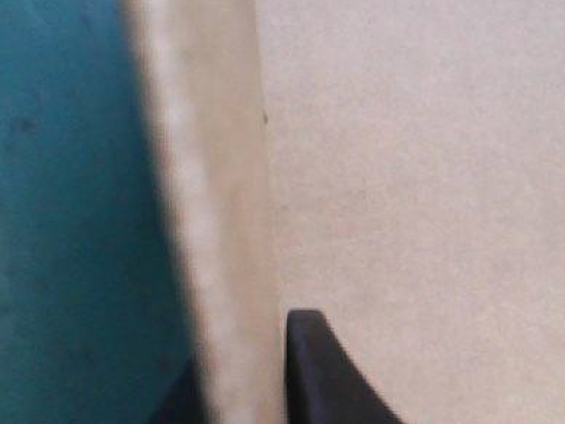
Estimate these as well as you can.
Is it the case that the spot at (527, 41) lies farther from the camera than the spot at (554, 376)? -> no
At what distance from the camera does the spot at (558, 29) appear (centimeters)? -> ~17.3cm
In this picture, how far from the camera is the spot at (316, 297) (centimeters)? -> ~18.4cm
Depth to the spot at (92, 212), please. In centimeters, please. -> ~17.0cm
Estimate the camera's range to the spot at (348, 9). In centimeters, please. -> ~16.6cm
